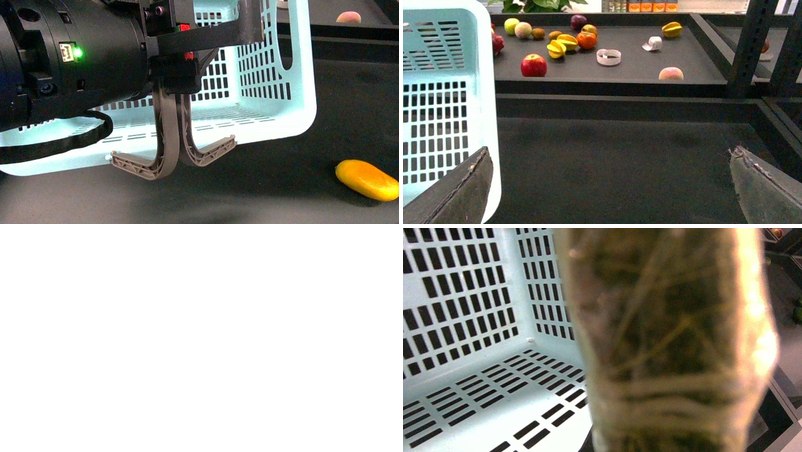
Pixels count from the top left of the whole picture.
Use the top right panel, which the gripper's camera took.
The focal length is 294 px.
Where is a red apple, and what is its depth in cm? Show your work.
Location: (533, 64)
Opposite edges: (520, 65), (546, 65)
Apparent size = 546 − 520 = 26 px
True size ≈ 9.0 cm
Distance = focal length × true size ÷ apparent size = 294 × 9.0 ÷ 26 = 101.8 cm
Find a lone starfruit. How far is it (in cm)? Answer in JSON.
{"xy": [673, 29], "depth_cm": 129.7}
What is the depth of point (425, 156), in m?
0.477
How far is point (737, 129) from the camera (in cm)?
78.1
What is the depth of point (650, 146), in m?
0.736
